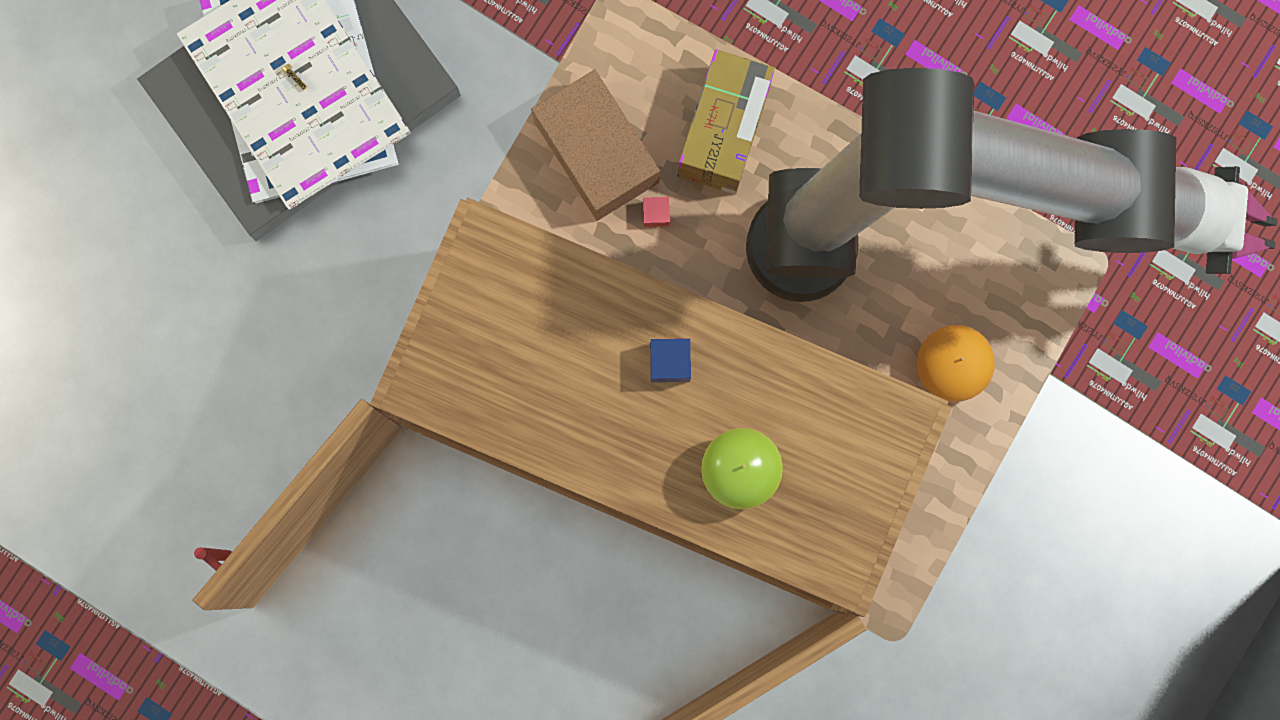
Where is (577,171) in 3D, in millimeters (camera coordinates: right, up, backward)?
(-61, 183, -2150)

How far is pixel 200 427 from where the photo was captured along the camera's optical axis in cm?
218.8

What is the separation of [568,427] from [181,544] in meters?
0.473

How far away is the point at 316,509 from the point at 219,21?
494mm

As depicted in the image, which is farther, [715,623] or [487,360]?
[715,623]

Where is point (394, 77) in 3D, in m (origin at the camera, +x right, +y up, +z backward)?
(-0.242, 0.279, -2.186)

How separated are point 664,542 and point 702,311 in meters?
0.323

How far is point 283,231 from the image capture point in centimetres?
220.8

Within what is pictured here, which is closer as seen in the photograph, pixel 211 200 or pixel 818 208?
pixel 818 208

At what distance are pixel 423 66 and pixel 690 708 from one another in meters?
0.679

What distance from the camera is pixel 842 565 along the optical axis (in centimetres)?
192.3

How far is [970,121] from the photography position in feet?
5.408

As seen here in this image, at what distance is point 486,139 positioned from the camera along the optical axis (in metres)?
2.218

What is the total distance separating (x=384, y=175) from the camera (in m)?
2.214

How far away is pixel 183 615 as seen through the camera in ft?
7.116

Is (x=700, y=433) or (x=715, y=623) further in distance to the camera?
(x=715, y=623)

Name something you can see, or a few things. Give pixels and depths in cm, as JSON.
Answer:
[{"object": "book", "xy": [278, 107], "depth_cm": 215.9}, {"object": "box", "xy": [725, 121], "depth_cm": 214.3}]

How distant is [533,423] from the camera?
1935 mm
